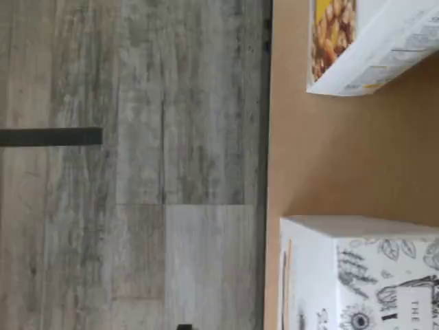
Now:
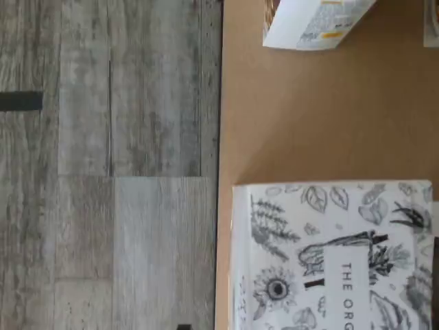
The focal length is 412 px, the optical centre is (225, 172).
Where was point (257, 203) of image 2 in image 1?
[342, 253]
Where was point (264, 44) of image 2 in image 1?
[308, 91]
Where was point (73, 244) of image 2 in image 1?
[129, 266]
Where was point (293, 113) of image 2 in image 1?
[334, 151]
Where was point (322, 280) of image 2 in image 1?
[396, 314]
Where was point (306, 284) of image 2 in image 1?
[383, 318]
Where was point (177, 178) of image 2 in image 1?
[222, 206]
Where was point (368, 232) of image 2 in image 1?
[431, 276]
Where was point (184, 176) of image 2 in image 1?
[229, 204]
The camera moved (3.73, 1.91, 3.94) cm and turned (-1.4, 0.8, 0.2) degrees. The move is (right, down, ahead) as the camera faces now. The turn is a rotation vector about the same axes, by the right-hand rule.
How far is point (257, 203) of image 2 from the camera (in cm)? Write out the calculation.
In image 1: (342, 253)
Lens distortion: small
Without the rotation = (342, 253) rotated by (1.4, -0.8, -0.2) degrees = (336, 242)
Parallax in x = 336 − 257 = 79 px
Pixels from centre = 336 − 225 = 111 px
Depth = (focal length × move right − pixels from centre × move ahead) / parallax = (412 × 3.73 − 111 × 3.94) / 79 = (1536.76 − 437.34) / 79 = 1099.42 / 79 = 13.9 cm
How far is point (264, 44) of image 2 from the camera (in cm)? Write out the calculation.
In image 1: (308, 91)
Lens distortion: small
Without the rotation = (308, 91) rotated by (1.4, -0.8, -0.2) degrees = (302, 80)
Parallax in x = 302 − 264 = 38 px
Pixels from centre = 302 − 225 = 77 px
Depth = (focal length × move right − pixels from centre × move ahead) / parallax = (412 × 3.73 − 77 × 3.94) / 38 = (1536.76 − 303.38) / 38 = 1233.38 / 38 = 32.5 cm
